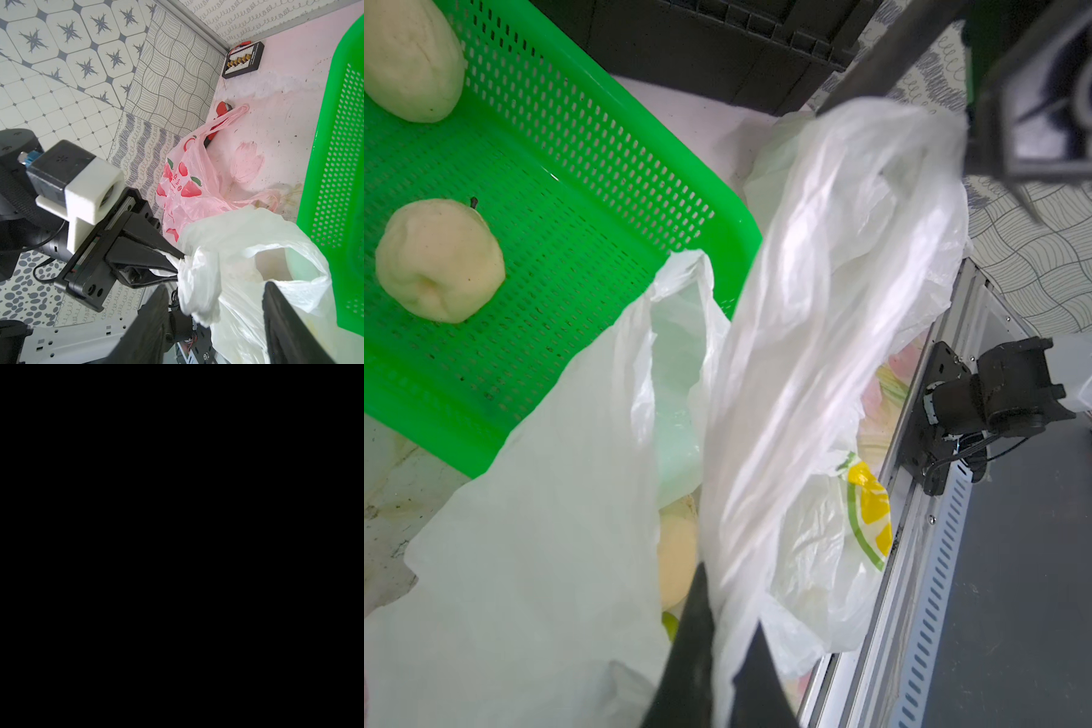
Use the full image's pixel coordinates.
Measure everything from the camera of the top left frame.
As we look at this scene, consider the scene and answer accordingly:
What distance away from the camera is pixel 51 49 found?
0.549 meters

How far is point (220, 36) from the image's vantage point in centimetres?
67.6

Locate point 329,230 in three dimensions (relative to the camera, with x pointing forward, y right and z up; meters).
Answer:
(0.264, 0.212, -0.065)

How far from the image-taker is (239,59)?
585 mm

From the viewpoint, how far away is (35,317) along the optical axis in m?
0.691

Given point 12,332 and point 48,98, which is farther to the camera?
point 48,98

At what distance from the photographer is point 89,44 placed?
0.576 meters

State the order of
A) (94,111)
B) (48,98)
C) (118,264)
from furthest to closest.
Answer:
(94,111), (48,98), (118,264)

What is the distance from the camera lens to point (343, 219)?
272mm

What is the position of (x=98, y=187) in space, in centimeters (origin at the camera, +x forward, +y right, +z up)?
(13.7, -5.0, -0.3)

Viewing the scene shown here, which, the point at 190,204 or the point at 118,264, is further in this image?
the point at 190,204

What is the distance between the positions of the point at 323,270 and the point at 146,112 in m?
0.633

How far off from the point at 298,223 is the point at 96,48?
0.635m

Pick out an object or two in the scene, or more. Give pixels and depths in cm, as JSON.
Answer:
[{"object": "pink strawberry bag", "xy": [192, 183], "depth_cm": 50.3}]

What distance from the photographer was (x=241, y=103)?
1.839ft

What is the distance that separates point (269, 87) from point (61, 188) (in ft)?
1.654

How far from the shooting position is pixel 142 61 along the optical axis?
636 millimetres

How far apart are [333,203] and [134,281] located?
27.4 centimetres
